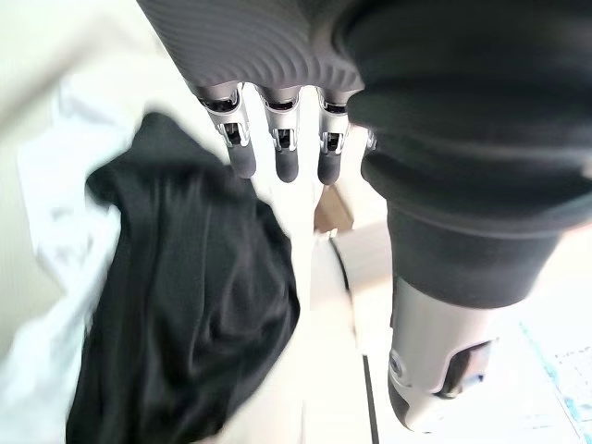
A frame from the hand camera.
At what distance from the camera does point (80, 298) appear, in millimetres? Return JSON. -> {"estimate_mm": 228}
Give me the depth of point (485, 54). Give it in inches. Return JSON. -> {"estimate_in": 1.7}
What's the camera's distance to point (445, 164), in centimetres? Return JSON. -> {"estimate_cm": 5.5}
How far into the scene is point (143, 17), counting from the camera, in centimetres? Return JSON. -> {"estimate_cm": 36.0}
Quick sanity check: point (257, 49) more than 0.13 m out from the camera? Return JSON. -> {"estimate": false}
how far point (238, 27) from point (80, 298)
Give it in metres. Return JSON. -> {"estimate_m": 0.247}
